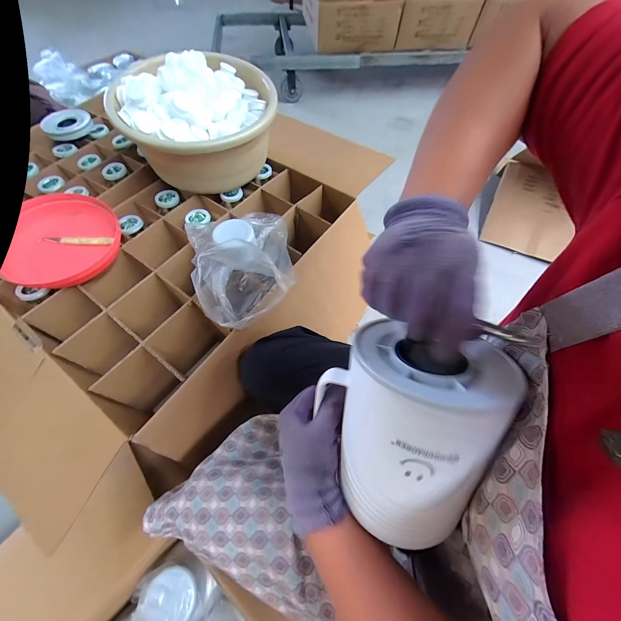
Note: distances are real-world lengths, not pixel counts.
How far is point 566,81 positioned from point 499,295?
44.83 inches

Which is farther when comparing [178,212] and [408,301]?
[178,212]

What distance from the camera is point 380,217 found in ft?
4.096

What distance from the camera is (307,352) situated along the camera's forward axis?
456 mm

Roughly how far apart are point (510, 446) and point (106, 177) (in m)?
0.991

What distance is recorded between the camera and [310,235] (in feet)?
2.341

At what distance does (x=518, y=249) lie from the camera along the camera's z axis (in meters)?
1.166

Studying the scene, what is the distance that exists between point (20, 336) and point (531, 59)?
0.822m

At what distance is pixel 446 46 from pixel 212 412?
2541 mm

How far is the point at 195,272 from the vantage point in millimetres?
514

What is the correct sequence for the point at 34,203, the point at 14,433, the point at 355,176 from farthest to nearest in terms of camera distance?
1. the point at 355,176
2. the point at 34,203
3. the point at 14,433

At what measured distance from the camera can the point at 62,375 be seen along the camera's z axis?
448 millimetres

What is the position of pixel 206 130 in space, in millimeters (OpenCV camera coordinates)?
(-246, -423, 635)

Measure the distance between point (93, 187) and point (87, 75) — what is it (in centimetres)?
137.6

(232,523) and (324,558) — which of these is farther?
(232,523)

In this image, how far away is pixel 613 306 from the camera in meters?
0.175

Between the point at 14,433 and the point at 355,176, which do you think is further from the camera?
the point at 355,176

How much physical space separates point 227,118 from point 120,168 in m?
0.335

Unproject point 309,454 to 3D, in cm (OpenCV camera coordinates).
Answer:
(-0.1, 13.7, 25.7)

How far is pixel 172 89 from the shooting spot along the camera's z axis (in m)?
0.597

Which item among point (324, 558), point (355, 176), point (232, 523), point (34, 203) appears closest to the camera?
point (324, 558)

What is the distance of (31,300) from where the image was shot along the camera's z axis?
1.849 ft

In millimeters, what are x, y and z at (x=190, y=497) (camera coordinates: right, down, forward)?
(-159, 248, 359)
